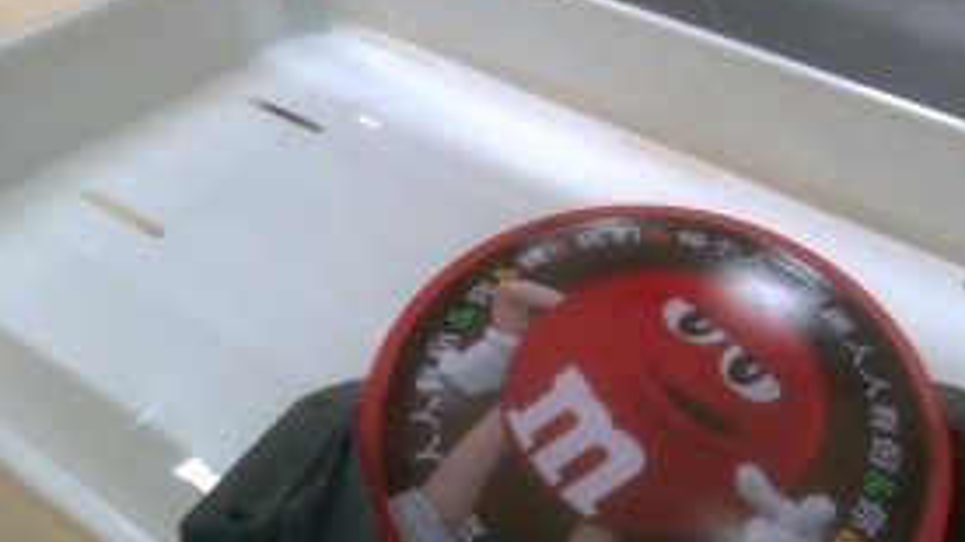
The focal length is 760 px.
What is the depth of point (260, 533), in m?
0.063
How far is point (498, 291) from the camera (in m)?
0.092
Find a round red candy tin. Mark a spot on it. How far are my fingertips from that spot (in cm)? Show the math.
Where the fingertips would meet: at (628, 417), depth ≈ 11.2 cm
Round red candy tin: at (655, 428), depth ≈ 8.2 cm
Ahead = object depth − fingertip depth = 8.2 − 11.2 = -3.0 cm
Right of the fingertips ≈ 0.1 cm
Down from the fingertips ≈ -0.1 cm
Total distance = √(ahead² + right² + down²) = √((-3.0)² + 0.1² + (-0.1)²) = 3.0 cm
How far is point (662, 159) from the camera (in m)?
0.244
